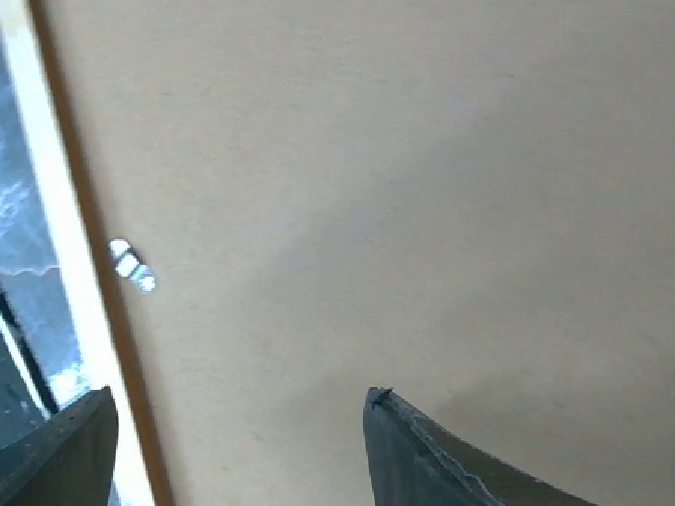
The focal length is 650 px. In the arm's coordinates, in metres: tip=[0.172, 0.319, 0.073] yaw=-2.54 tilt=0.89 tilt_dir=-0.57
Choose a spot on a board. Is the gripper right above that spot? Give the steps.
Board: at (485, 188)
Where the gripper would land: (328, 367)
Error right in the image ≈ 0.045 m
Error up in the image ≈ 0.053 m
Image right, in the arm's axes = (cos(yaw), sin(yaw)) = (cos(-2.54), sin(-2.54)) = (-0.824, -0.566)
Image up, in the arm's axes = (-sin(yaw), cos(yaw)) = (0.566, -0.824)
Move = error right × image right + error up × image up = 0.045 × (-0.824, -0.566) + 0.053 × (0.566, -0.824) = (-0.007, -0.069) m
New position = tip + move = (0.172, 0.319) + (-0.007, -0.069) = (0.165, 0.250) m
Distance to move = √((-0.007)² + (-0.069)²) = 0.069 m
Lined up (within 0.02 m)? 0.069 ≥ 0.02, so no
